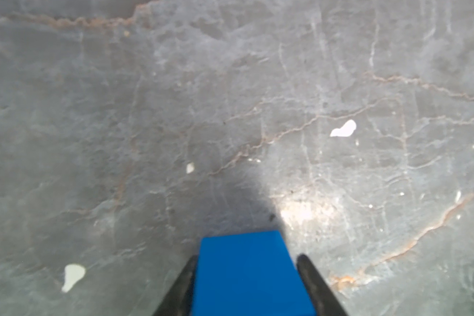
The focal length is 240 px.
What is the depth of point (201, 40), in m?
0.086
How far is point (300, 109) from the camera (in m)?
0.097
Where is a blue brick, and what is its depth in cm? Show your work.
Pixel: (250, 302)
Edge pixels: (194, 286), (304, 286)
Span in pixels = 304 − 194 = 110 px
Real span ≈ 3.2 cm
Depth = focal length × real span ÷ span in pixels = 240 × 3.2 ÷ 110 = 7.0 cm
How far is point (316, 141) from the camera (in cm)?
10.0
